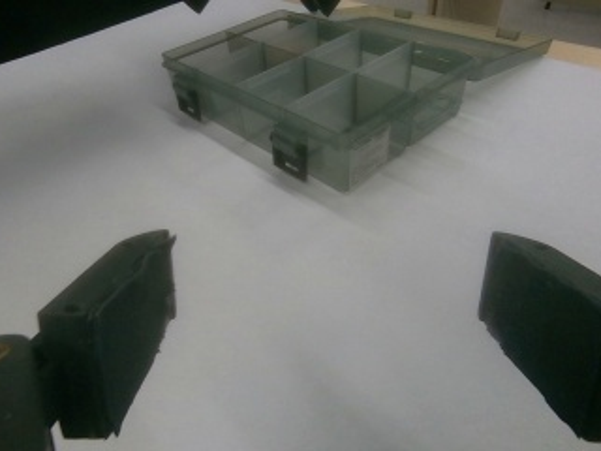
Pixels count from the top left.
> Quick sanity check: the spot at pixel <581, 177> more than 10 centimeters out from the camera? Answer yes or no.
yes
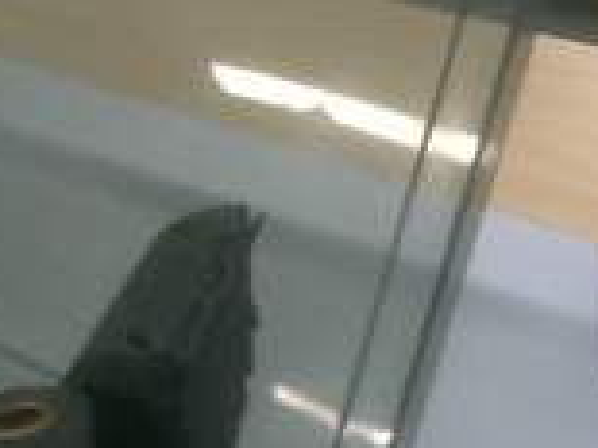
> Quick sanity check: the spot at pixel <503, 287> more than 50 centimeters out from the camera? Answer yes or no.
no
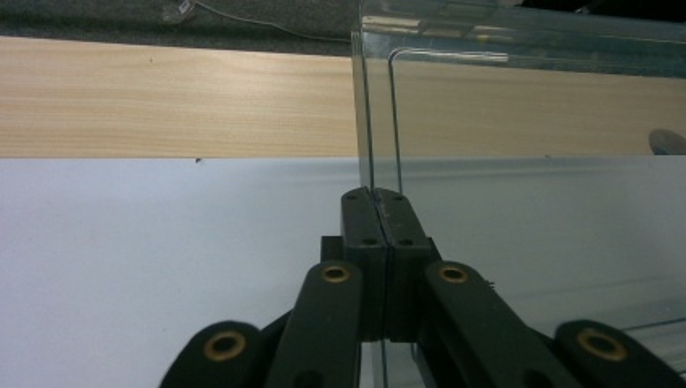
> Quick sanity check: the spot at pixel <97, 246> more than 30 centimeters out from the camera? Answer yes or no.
no
